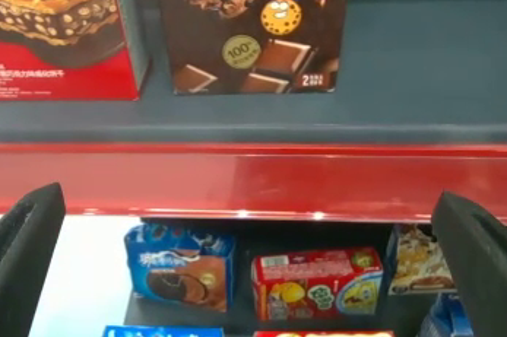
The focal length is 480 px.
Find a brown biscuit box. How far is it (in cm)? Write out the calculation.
Pixel: (254, 15)
Edge pixels: (165, 29), (342, 29)
Span in pixels = 342 - 165 = 177 px
Physical span: about 8.8 cm
Distance from the camera = focal length * physical span / span in pixels = 480 * 8.8 / 177 = 23.9 cm
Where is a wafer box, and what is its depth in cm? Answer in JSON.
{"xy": [43, 22], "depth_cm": 24.4}
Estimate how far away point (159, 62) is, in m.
0.290
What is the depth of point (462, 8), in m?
0.305
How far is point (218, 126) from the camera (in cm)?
24.7
